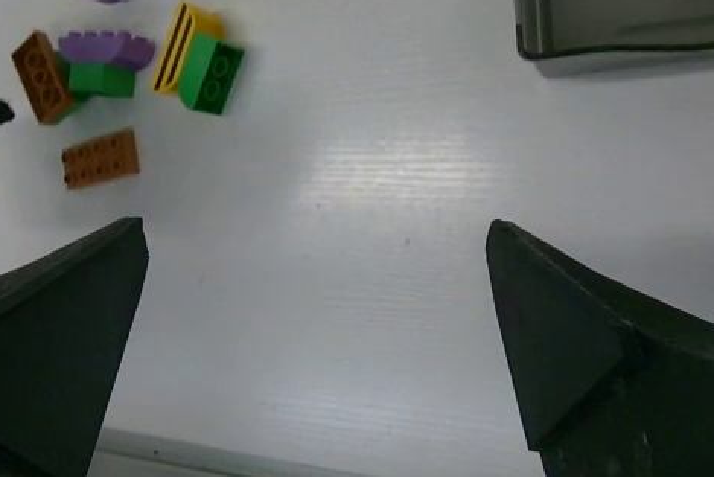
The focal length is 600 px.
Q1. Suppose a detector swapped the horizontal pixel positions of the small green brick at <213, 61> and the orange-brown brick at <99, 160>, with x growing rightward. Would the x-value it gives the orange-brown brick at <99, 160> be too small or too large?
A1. too large

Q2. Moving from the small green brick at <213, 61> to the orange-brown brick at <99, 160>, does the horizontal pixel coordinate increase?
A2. no

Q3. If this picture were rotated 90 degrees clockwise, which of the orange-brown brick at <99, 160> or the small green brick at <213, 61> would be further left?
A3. the orange-brown brick

